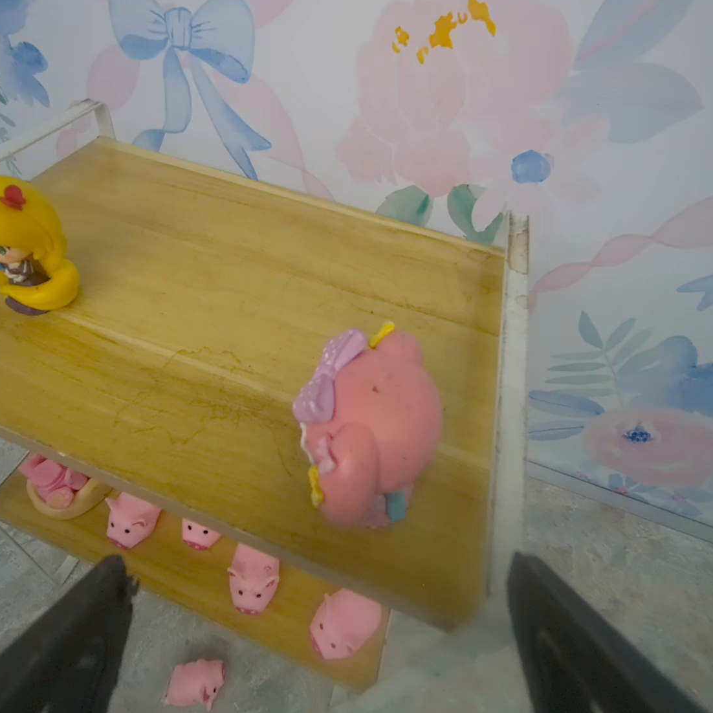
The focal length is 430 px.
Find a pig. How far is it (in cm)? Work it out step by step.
Position in the image: (347, 620)
Opposite edges: (316, 613), (368, 639)
Size in the image = sqrt((368 - 316)^2 + (639 - 613)^2) = 58 px
Actual size ≈ 3.4 cm
Depth = focal length * actual size / size in the image = 430 * 3.4 / 58 = 25.2 cm
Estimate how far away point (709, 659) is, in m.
0.435
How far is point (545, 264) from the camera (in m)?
0.411
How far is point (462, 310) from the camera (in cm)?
22.9
